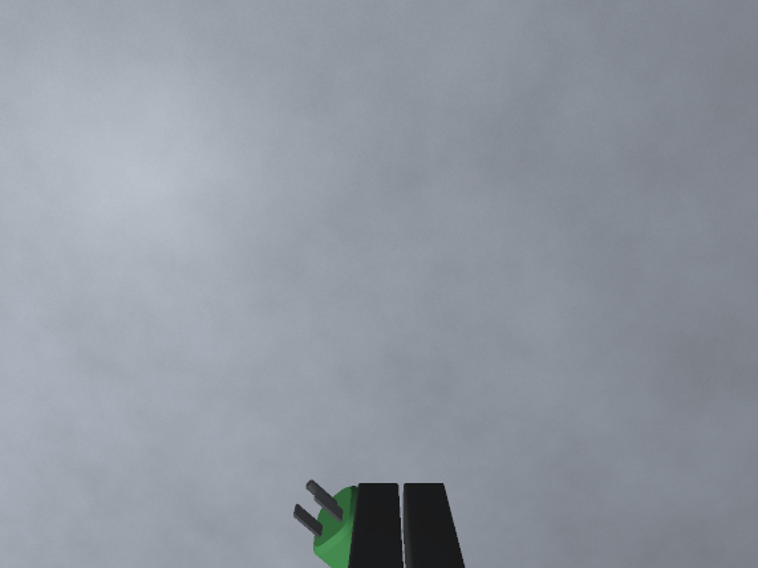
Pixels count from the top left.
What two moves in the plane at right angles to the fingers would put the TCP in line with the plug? Left: 2.4 centimeters and down: 9.6 centimeters.
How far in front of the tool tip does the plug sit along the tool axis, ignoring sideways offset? 8.9 centimeters.
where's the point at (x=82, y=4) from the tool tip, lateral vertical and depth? Left: 11.3 centimeters, up: 11.6 centimeters and forward: 11.8 centimeters.
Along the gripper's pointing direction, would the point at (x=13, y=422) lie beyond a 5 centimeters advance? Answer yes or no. Yes.
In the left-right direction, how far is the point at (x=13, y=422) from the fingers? Left: 17.4 centimeters.
